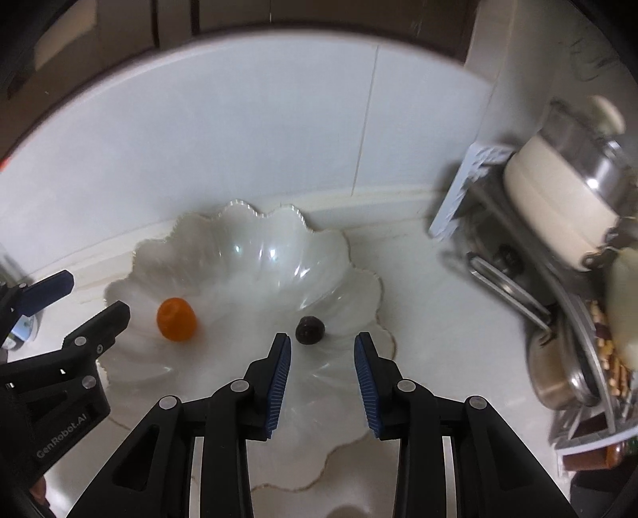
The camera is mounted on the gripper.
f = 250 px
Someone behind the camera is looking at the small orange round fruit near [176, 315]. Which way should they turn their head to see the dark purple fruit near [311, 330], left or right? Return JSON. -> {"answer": "right"}
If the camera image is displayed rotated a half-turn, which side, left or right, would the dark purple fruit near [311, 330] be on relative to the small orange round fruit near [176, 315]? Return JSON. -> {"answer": "left"}
